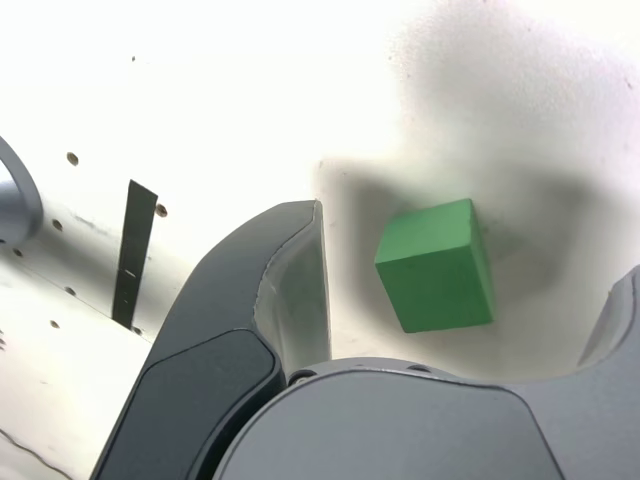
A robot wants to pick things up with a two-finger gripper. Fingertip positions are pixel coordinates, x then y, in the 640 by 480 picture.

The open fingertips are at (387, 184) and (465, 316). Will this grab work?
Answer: Yes

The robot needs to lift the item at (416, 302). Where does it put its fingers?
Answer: [[365, 264], [522, 232]]

